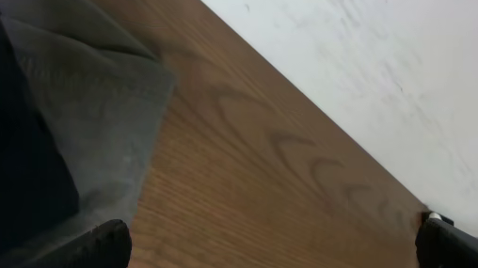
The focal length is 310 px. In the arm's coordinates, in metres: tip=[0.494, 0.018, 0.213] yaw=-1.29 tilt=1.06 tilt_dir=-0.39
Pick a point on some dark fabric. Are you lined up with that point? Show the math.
Dark fabric: pixel (24, 196)
Where the gripper would land if it went straight down: (85, 224)
Offset right in the image ≈ -0.038 m
Offset up in the image ≈ 0.017 m
Image right, in the arm's axes = (cos(yaw), sin(yaw)) = (cos(-1.29), sin(-1.29)) = (0.277, -0.961)
Image up, in the arm's axes = (-sin(yaw), cos(yaw)) = (0.961, 0.277)
Move = offset right × image right + offset up × image up = -0.038 × (0.277, -0.961) + 0.017 × (0.961, 0.277) = (0.006, 0.041) m
New position = tip + move = (0.494, 0.018) + (0.006, 0.041) = (0.500, 0.059) m
Length of the move = √(0.006² + 0.041²) = 0.041 m
Lined up (within 0.02 m)? 0.041 ≥ 0.02, so no
